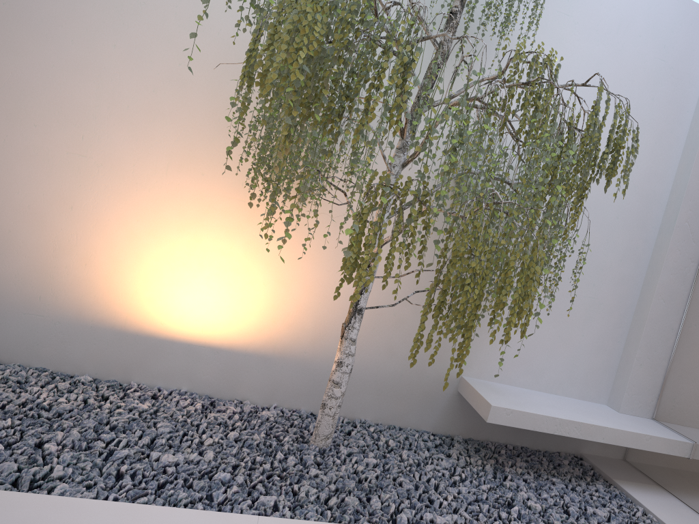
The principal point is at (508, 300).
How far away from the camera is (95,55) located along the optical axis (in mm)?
2995

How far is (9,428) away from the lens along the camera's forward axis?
2.36m

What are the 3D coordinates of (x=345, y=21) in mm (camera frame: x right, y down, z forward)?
(-580, -949, 1949)

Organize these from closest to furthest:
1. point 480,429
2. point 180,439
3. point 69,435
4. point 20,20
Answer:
1. point 69,435
2. point 180,439
3. point 20,20
4. point 480,429

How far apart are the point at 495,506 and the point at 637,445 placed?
113cm

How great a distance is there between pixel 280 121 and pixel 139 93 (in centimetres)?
104

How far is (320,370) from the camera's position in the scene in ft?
11.7

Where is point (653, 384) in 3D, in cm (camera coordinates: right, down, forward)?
(105, 61, 419)

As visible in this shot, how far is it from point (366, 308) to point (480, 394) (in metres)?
0.88

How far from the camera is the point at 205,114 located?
3.19 m

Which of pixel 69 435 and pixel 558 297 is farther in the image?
pixel 558 297

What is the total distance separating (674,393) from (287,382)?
260 centimetres

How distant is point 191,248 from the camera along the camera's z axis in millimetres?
3253

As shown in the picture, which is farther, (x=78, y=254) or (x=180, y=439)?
(x=78, y=254)

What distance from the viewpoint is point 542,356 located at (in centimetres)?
407

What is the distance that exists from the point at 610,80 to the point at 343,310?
2360 millimetres

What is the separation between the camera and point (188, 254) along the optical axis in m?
3.25

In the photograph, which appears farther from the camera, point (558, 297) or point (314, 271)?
point (558, 297)

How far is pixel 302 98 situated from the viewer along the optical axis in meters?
2.22

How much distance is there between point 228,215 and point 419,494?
6.36 feet

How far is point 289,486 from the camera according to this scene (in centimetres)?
250

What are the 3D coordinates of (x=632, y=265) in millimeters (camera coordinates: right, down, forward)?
(886, -263, 4216)

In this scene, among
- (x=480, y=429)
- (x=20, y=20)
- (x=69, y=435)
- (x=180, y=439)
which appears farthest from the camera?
(x=480, y=429)
